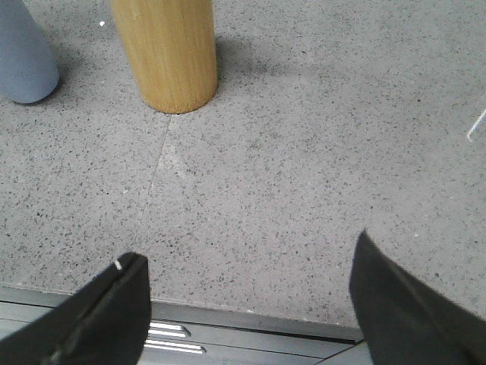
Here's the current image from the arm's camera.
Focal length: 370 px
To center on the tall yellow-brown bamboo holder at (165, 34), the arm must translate left.
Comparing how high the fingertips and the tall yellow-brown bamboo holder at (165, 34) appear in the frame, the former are lower.
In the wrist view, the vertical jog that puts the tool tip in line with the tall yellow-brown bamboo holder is 7 cm up.
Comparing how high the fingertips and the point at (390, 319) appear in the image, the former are higher.
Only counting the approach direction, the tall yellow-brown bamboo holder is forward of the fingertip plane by 20 cm.
